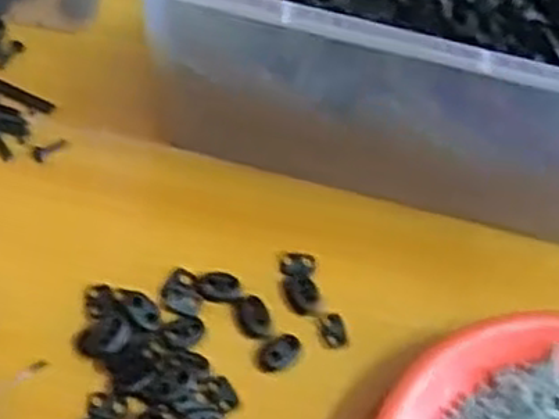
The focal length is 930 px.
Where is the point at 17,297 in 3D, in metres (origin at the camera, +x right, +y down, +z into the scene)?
(-0.124, 0.042, 0.431)

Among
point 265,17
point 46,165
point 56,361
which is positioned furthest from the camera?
point 46,165

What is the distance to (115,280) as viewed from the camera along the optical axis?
443 mm

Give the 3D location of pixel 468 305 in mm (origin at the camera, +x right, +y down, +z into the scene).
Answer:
(91, 47, 467)

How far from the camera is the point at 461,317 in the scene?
18.16 inches

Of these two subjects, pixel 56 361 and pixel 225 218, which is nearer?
pixel 56 361

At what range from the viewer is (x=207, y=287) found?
1.471ft

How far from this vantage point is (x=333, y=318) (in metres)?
0.452

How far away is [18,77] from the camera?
0.488 meters

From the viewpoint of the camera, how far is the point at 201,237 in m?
0.467

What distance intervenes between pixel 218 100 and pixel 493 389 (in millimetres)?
198

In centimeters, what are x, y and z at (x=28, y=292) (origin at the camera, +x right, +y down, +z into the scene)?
(-11.9, 3.9, 43.3)

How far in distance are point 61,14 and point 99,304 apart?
175mm

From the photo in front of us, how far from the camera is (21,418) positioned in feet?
1.320

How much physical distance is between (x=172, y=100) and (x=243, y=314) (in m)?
0.126

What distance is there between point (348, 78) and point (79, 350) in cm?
18.8

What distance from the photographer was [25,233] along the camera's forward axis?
1.466ft

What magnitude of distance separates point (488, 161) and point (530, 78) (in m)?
0.113

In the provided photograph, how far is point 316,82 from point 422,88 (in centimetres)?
5.2

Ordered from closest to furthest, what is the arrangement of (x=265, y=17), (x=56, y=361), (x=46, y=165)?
(x=265, y=17), (x=56, y=361), (x=46, y=165)

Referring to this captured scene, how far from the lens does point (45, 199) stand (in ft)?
1.507

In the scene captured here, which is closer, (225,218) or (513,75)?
(513,75)

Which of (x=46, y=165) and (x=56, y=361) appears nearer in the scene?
(x=56, y=361)
